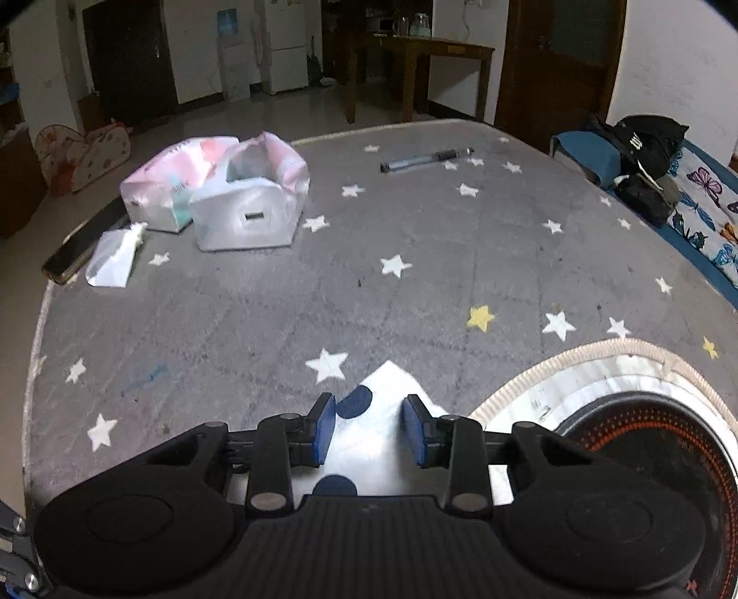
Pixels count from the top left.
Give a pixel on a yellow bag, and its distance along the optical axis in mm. I can't answer that: there isn't a yellow bag in the photo.
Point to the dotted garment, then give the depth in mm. x=383, y=415, 156 mm
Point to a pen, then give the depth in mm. x=425, y=159, 386 mm
